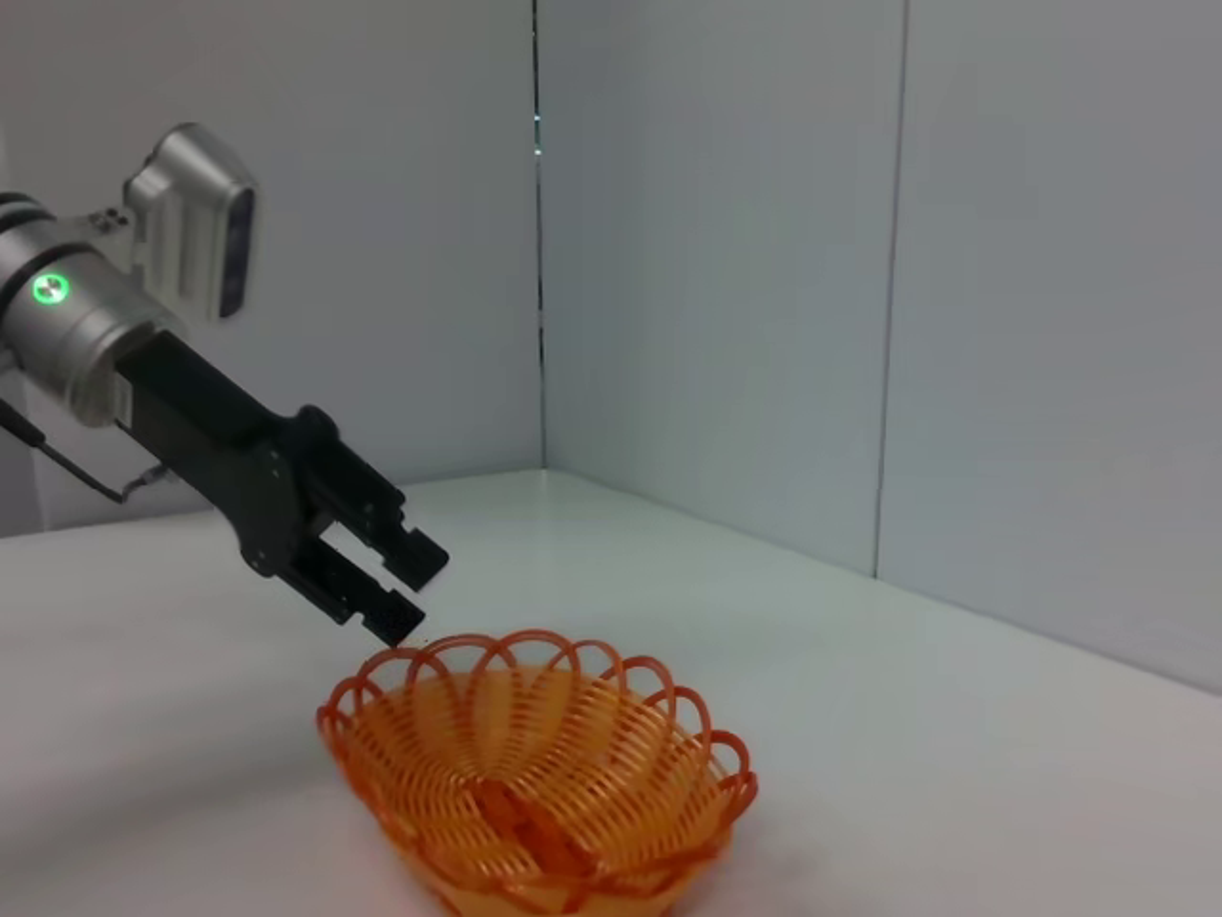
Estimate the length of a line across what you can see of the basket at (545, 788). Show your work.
Actual span ≈ 13.7 cm
Opposite edges: (344, 773), (751, 773)
Apparent span = 751 - 344 = 407 px
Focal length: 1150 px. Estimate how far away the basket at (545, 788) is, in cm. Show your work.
Distance from the camera = focal length * actual span / apparent span = 1150 * 13.7 / 407 = 38.7 cm
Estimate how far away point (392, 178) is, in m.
0.958
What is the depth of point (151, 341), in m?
0.398
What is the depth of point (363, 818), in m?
0.420
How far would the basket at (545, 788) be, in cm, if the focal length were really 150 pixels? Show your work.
Distance from the camera = focal length * actual span / apparent span = 150 * 13.7 / 407 = 5.0 cm
